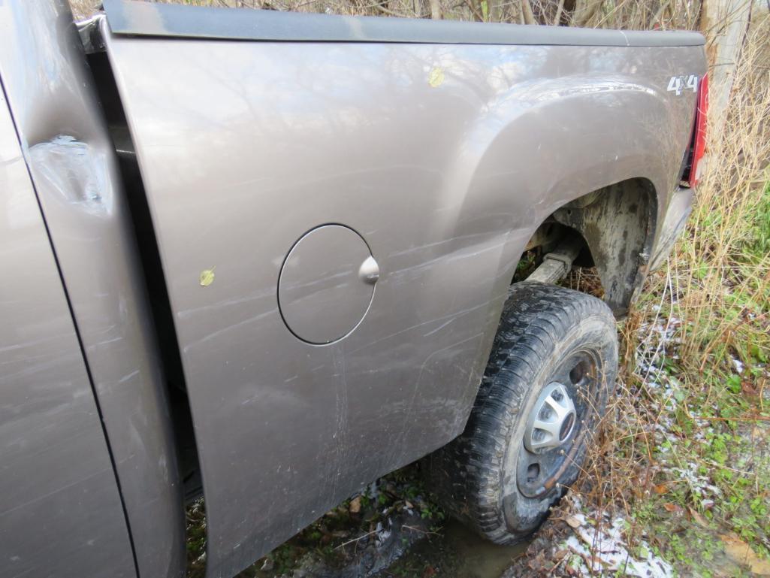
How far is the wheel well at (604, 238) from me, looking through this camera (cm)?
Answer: 243.7 cm
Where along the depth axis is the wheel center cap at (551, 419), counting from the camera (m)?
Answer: 2.157 m
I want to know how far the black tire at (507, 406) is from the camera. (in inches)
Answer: 77.0 in
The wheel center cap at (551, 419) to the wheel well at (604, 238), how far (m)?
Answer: 0.635 m
